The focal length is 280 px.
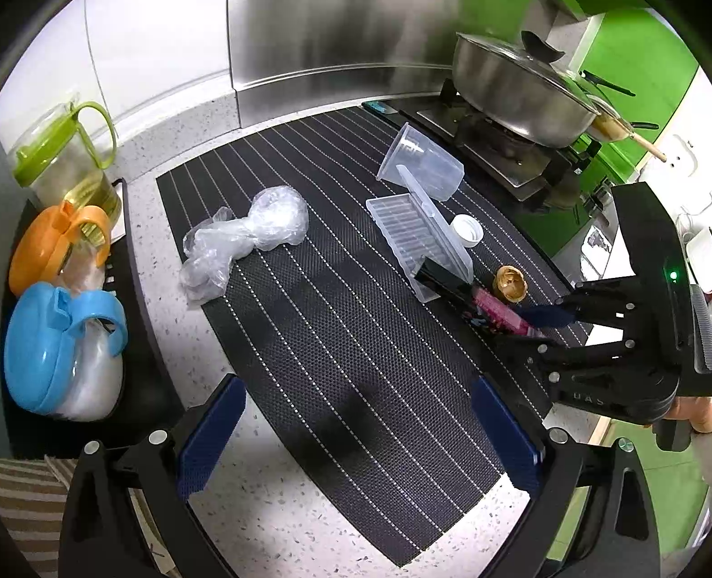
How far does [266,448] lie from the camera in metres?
0.148

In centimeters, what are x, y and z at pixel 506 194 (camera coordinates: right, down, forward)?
(18.3, -11.8, 29.1)

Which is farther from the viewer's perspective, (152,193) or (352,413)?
(152,193)

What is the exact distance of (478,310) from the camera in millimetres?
188

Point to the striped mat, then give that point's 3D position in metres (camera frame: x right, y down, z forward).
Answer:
(337,330), at (-0.013, 0.028, 0.192)

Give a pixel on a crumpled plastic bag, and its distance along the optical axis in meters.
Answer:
(247, 239), 0.185 meters

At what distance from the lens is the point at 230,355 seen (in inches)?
6.80

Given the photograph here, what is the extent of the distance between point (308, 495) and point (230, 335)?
0.120 meters

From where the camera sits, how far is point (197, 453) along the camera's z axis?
0.063 meters

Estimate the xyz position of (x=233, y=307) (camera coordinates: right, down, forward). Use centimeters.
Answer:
(-9.0, 1.3, 18.9)

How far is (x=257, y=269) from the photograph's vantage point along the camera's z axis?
8.11 inches

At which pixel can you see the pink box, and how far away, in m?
(495, 307), 0.187 m

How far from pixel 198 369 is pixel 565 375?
0.234 meters

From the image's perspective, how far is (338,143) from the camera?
30.1 cm

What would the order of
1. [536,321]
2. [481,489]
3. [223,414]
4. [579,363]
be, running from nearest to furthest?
[223,414] < [579,363] < [481,489] < [536,321]

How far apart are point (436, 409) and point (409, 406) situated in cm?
2.0

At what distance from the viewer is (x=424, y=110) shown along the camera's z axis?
36.2 centimetres

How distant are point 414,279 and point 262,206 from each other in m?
0.129

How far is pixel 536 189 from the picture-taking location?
305 millimetres

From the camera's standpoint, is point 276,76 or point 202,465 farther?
point 276,76
